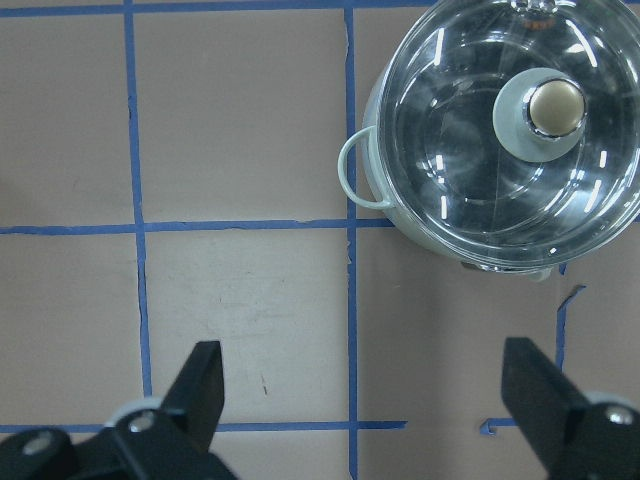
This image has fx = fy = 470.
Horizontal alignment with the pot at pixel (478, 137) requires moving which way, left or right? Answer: Right!
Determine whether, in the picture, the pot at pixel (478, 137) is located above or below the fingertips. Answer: Above
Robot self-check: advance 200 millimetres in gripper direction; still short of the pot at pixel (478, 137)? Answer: Yes
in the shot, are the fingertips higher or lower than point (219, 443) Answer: Higher
